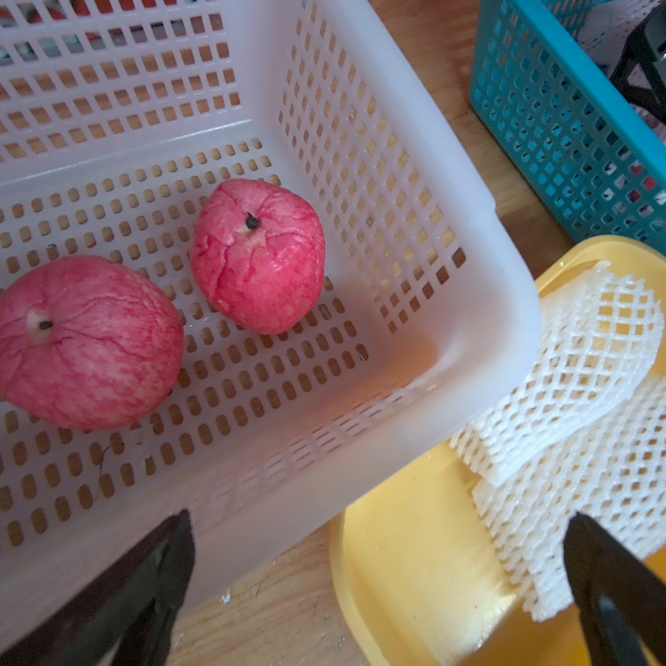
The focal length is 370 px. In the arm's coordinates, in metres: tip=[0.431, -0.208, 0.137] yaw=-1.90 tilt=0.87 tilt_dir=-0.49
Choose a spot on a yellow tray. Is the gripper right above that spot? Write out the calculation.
Yellow tray: at (430, 604)
Spot straight below the gripper: (339, 508)
Offset right in the picture ≈ 0.049 m
Offset up in the picture ≈ -0.044 m
Picture right, in the arm's axes = (cos(yaw), sin(yaw)) = (cos(-1.90), sin(-1.90)) = (-0.323, -0.946)
Picture up, in the arm's axes = (-sin(yaw), cos(yaw)) = (0.946, -0.323)
Move = offset right × picture right + offset up × picture up = 0.049 × (-0.323, -0.946) + (-0.044) × (0.946, -0.323) = (-0.057, -0.032) m
Goal = tip + move = (0.431, -0.208) + (-0.057, -0.032) = (0.374, -0.240) m
Distance to move = √((-0.057)² + (-0.032)²) = 0.065 m
Lined up (within 0.02 m)? 0.065 ≥ 0.02, so no
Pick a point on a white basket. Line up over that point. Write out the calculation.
White basket: at (57, 149)
Spot straight below the gripper: (339, 508)
Offset right in the picture ≈ -0.175 m
Offset up in the picture ≈ 0.182 m
Picture right, in the arm's axes = (cos(yaw), sin(yaw)) = (cos(-1.90), sin(-1.90)) = (-0.323, -0.946)
Picture up, in the arm's axes = (-sin(yaw), cos(yaw)) = (0.946, -0.323)
Move = offset right × picture right + offset up × picture up = -0.175 × (-0.323, -0.946) + 0.182 × (0.946, -0.323) = (0.229, 0.107) m
Goal = tip + move = (0.431, -0.208) + (0.229, 0.107) = (0.660, -0.101) m
Distance to move = √(0.229² + 0.107²) = 0.253 m
Lined up before the move (within 0.02 m)? 0.253 ≥ 0.02, so no
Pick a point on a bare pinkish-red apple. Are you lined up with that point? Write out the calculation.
Bare pinkish-red apple: at (82, 343)
Spot straight below the gripper: (339, 508)
Offset right in the picture ≈ -0.106 m
Offset up in the picture ≈ 0.058 m
Picture right, in the arm's axes = (cos(yaw), sin(yaw)) = (cos(-1.90), sin(-1.90)) = (-0.323, -0.946)
Picture up, in the arm's axes = (-sin(yaw), cos(yaw)) = (0.946, -0.323)
Move = offset right × picture right + offset up × picture up = -0.106 × (-0.323, -0.946) + 0.058 × (0.946, -0.323) = (0.089, 0.082) m
Goal = tip + move = (0.431, -0.208) + (0.089, 0.082) = (0.520, -0.126) m
Distance to move = √(0.089² + 0.082²) = 0.121 m
Lined up (within 0.02 m)? 0.121 ≥ 0.02, so no
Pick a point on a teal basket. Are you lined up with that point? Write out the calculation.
Teal basket: at (597, 165)
Spot straight below the gripper: (339, 508)
Offset right in the picture ≈ 0.151 m
Offset up in the picture ≈ 0.187 m
Picture right, in the arm's axes = (cos(yaw), sin(yaw)) = (cos(-1.90), sin(-1.90)) = (-0.323, -0.946)
Picture up, in the arm's axes = (-sin(yaw), cos(yaw)) = (0.946, -0.323)
Move = offset right × picture right + offset up × picture up = 0.151 × (-0.323, -0.946) + 0.187 × (0.946, -0.323) = (0.128, -0.203) m
Goal = tip + move = (0.431, -0.208) + (0.128, -0.203) = (0.559, -0.411) m
Distance to move = √(0.128² + (-0.203)²) = 0.240 m
Lined up (within 0.02 m)? 0.240 ≥ 0.02, so no
